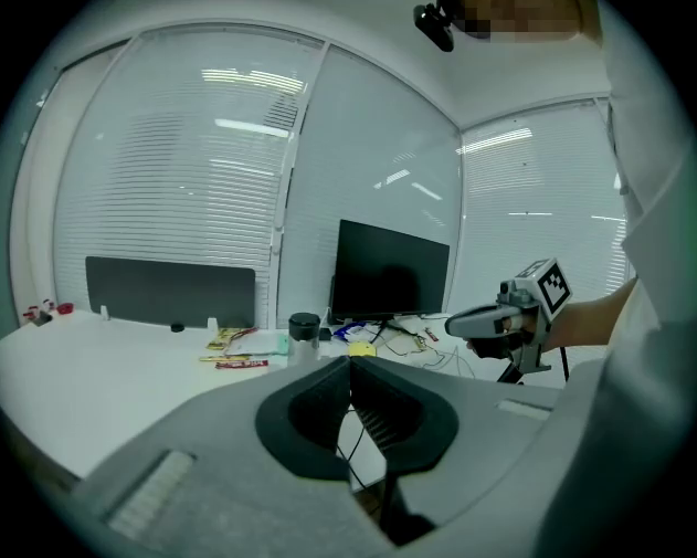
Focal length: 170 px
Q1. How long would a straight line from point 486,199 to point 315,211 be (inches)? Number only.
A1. 48.2

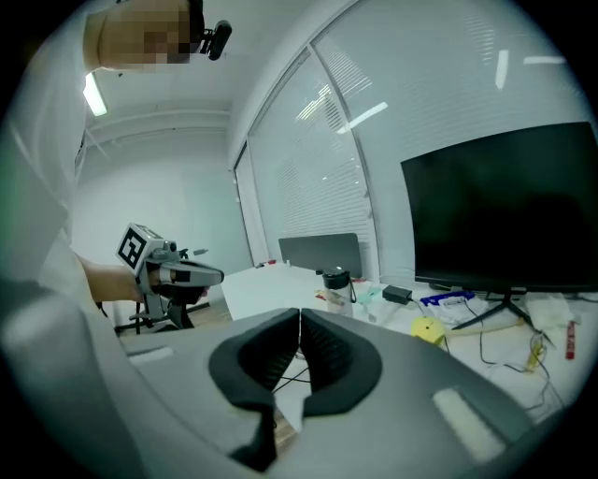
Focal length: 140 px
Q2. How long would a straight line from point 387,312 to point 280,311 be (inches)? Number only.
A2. 17.9

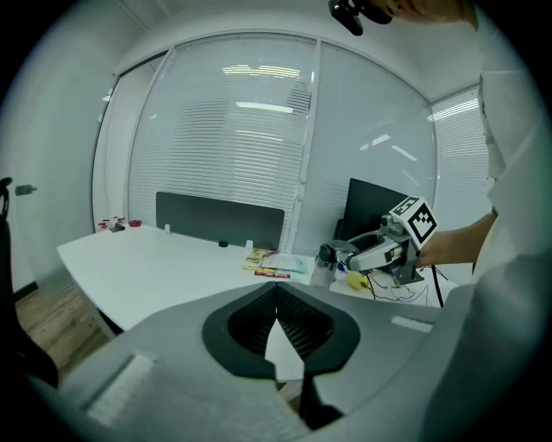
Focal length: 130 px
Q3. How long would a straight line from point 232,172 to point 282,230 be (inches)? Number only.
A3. 17.0

